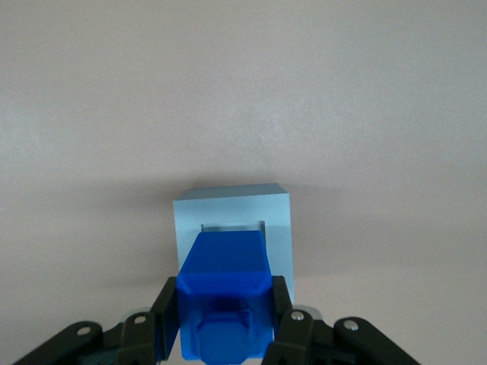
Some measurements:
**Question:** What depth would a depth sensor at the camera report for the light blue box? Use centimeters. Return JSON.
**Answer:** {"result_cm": 22.7}

